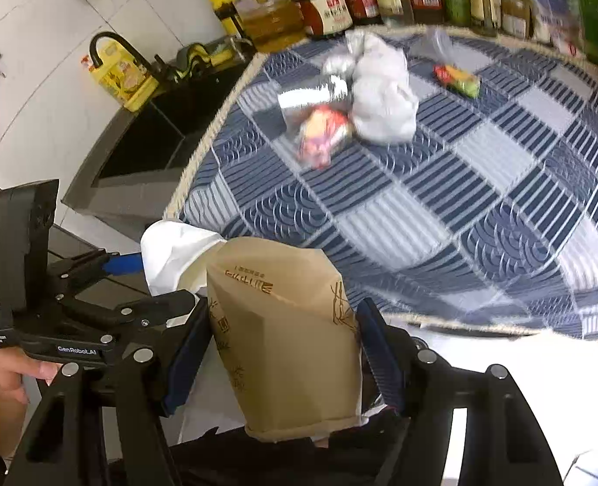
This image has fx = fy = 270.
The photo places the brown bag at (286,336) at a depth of 8.6 cm.
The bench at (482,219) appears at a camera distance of 19.2 cm.
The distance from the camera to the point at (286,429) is 7.9 cm.
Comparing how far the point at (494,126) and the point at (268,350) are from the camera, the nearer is the point at (268,350).
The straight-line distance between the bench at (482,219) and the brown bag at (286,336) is 20.1 cm.
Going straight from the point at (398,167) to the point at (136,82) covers 78.0 cm.
